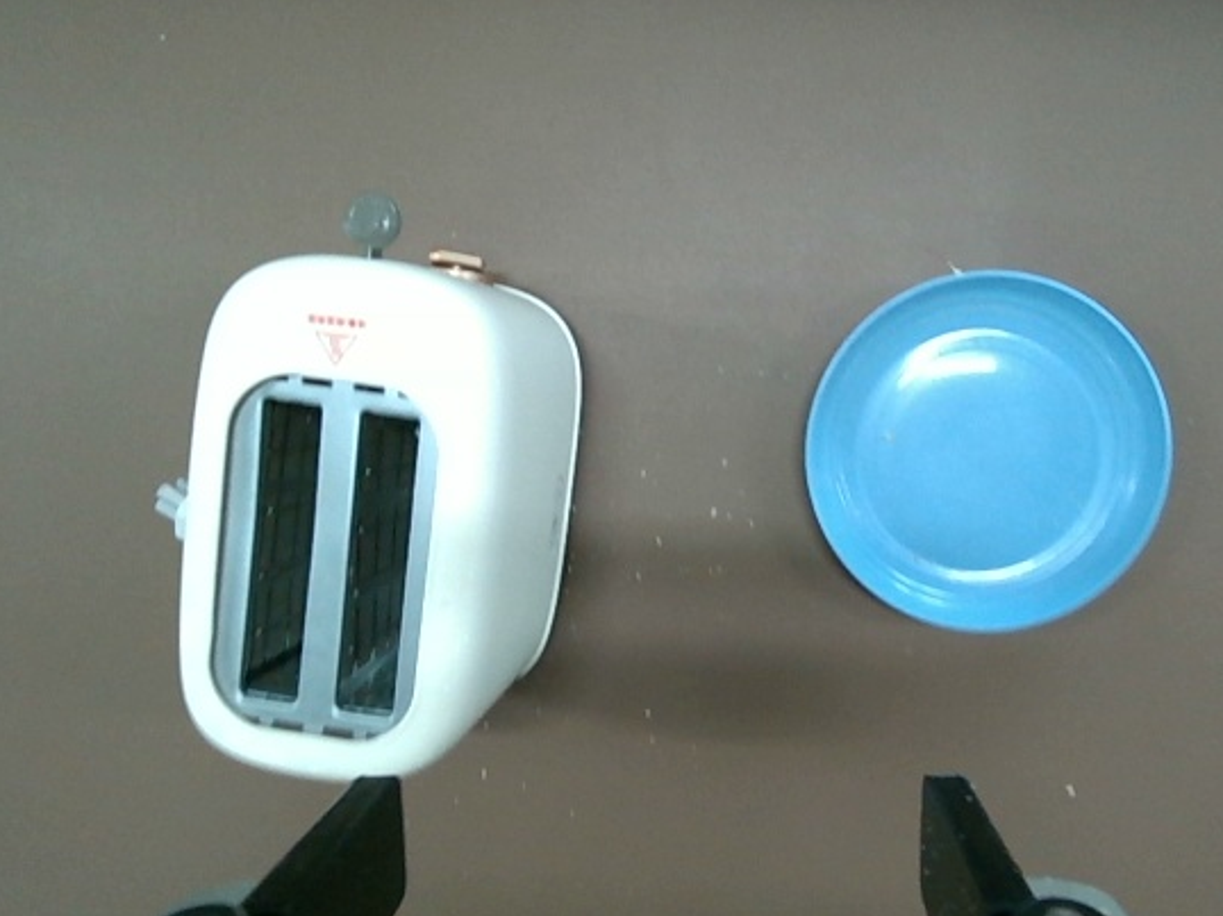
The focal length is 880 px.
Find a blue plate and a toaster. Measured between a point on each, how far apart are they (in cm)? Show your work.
Blue plate: pixel (987, 451), depth ≈ 49.9 cm
Toaster: pixel (376, 508), depth ≈ 38.4 cm
Difference across the image ≈ 30.3 cm
Depth difference = 49.9 − 38.4 = 11.5 cm
Straight-line distance = √(difference across the image² + depth difference²) = √(30.3² + 11.5²) = 32.4 cm
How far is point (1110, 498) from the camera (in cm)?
49.1
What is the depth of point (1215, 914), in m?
0.525
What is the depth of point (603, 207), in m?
0.502
